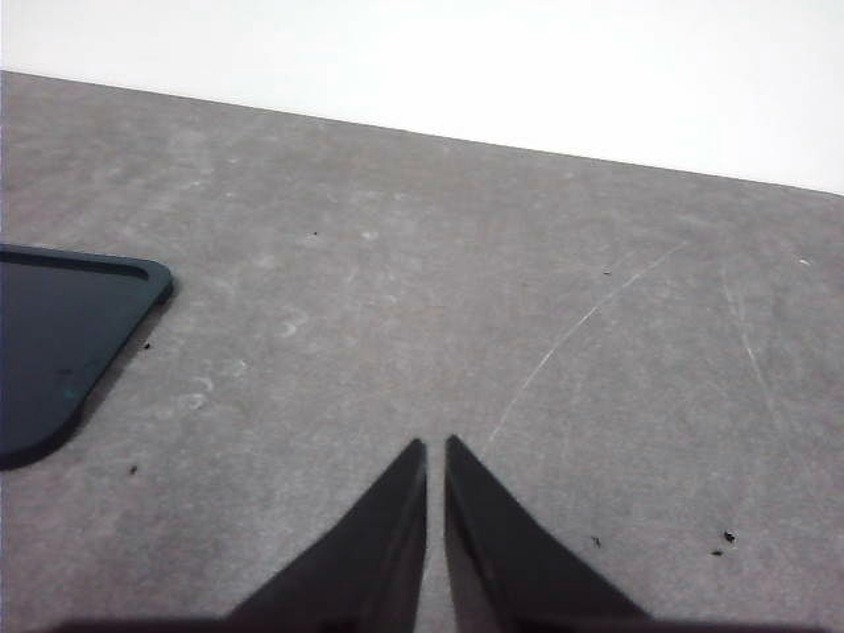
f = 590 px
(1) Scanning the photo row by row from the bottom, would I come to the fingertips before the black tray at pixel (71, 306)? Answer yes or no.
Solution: Yes.
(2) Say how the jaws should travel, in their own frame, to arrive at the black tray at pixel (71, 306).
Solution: It's 198 millimeters to the left, 42 millimeters down and 204 millimeters forward in the gripper's frame.
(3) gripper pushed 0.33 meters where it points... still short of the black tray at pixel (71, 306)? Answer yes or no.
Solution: no
